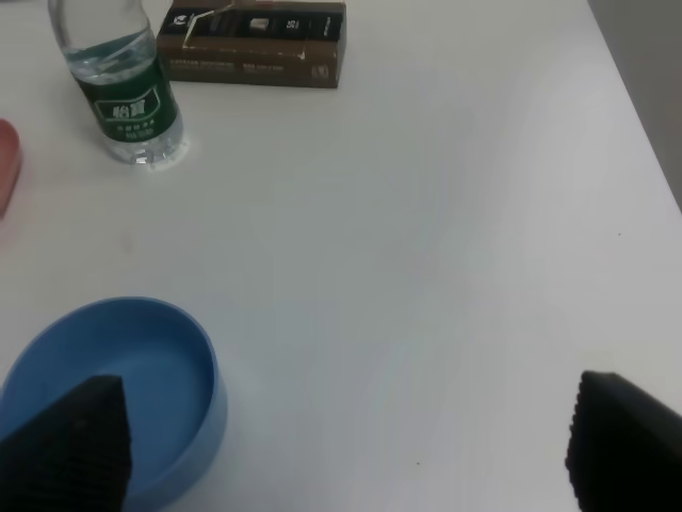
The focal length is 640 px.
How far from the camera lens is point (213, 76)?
0.55 meters

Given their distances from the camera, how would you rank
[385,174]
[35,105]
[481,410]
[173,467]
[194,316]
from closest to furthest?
[173,467] → [481,410] → [194,316] → [385,174] → [35,105]

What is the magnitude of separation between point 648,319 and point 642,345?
0.064 ft

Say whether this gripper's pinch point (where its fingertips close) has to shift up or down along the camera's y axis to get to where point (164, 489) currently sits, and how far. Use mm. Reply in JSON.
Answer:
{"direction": "down", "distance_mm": 82}

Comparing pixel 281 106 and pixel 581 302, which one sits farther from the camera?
pixel 281 106

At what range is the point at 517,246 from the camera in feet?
1.43

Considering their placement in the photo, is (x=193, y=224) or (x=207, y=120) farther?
(x=207, y=120)

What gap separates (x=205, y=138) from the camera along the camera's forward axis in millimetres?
519

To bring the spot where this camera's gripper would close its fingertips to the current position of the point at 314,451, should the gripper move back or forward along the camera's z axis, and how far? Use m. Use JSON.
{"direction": "forward", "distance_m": 0.240}

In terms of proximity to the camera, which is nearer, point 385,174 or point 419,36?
point 385,174

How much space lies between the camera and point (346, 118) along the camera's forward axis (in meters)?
0.52

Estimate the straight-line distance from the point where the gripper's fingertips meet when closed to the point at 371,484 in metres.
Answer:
0.24

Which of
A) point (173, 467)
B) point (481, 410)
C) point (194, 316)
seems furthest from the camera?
point (194, 316)

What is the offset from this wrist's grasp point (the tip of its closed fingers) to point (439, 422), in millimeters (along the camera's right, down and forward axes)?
(52, 62, 245)

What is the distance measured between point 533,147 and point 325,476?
0.952 feet

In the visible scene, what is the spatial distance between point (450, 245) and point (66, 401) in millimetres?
359

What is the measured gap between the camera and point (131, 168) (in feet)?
1.65

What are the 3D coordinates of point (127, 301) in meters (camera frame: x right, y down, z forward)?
(-0.119, 0.023, 0.363)

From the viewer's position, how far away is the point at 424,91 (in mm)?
536

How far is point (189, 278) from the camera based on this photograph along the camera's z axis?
0.44 metres

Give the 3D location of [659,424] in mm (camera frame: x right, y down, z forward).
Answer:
(48, 25, 97)

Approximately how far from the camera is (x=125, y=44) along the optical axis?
1.388 feet

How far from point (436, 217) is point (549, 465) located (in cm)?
18.3

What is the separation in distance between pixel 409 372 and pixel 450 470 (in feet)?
0.20

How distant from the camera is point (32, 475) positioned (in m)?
0.09

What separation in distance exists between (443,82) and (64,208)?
0.32 meters

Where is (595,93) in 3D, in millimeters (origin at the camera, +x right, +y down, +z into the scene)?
(206, -134, 521)
